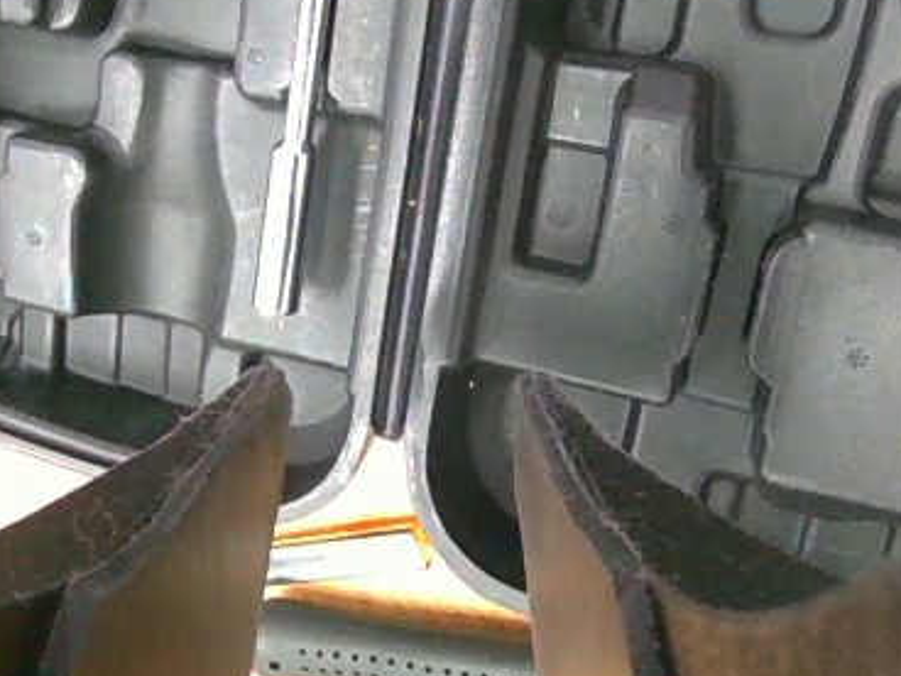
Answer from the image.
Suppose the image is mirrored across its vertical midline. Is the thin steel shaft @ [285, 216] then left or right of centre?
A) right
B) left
A
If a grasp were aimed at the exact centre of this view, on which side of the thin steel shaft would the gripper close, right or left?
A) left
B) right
B
